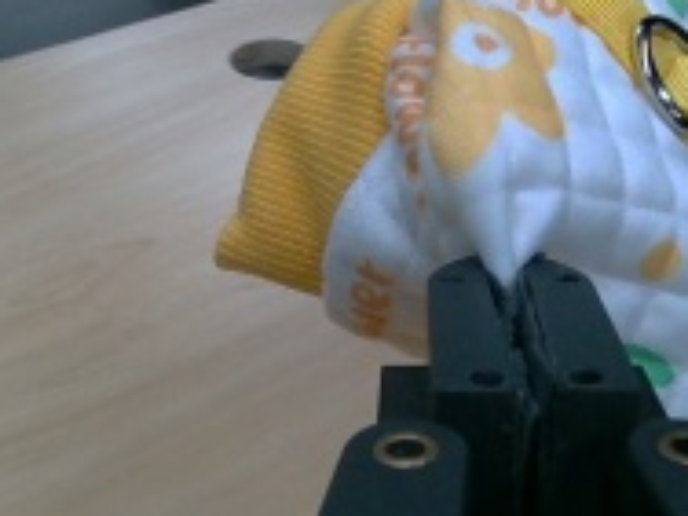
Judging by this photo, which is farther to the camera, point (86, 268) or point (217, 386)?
point (86, 268)

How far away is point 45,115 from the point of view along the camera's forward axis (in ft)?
1.41

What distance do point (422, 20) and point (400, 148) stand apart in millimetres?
24

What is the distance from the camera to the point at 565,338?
82mm

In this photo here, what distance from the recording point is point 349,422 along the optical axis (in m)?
0.28

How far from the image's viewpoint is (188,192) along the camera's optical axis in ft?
1.25

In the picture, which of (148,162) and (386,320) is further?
(148,162)

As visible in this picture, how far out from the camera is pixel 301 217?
15.1cm

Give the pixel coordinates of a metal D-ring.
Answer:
(678, 71)

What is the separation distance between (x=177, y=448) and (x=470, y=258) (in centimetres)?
19.6

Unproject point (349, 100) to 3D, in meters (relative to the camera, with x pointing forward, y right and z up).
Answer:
(0.134, 0.001, 0.026)

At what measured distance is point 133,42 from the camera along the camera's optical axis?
48.8 centimetres

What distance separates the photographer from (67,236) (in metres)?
0.36

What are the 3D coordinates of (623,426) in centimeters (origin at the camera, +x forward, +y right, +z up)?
(7.3, 2.7, -1.6)

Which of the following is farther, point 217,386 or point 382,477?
point 217,386

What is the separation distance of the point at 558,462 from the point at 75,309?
280mm

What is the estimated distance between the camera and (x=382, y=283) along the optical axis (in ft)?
0.43

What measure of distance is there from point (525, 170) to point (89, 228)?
292 mm
